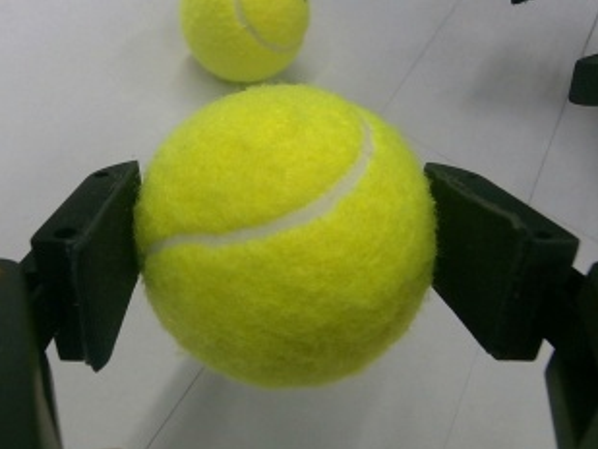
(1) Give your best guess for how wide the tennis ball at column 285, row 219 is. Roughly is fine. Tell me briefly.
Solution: Maybe 7 centimetres.
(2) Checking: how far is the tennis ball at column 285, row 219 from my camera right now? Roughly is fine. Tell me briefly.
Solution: About 8 centimetres from the camera.
